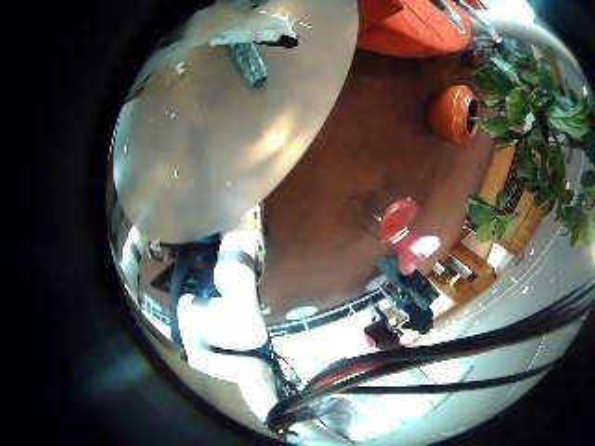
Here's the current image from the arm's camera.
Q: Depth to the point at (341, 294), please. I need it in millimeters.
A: ~2309 millimeters
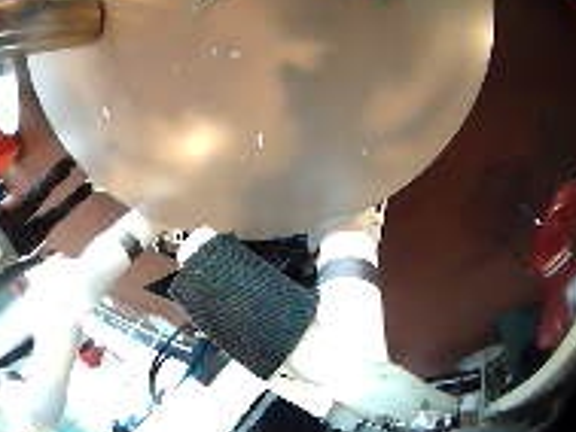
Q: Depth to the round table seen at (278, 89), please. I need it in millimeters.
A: ~268 millimeters
